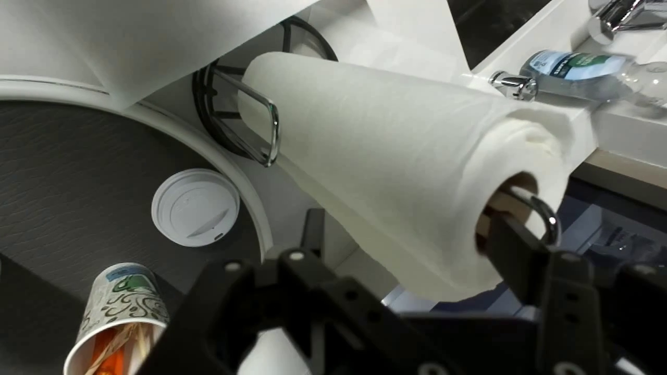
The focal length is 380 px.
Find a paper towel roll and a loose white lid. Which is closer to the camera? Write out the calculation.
Paper towel roll: pixel (396, 140), depth: about 19.5 cm
Loose white lid: pixel (196, 207), depth: about 40.9 cm
Compare the depths: 19.5 < 40.9
Closer to the camera: paper towel roll
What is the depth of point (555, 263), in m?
0.117
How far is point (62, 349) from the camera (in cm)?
41.0
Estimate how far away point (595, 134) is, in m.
0.615
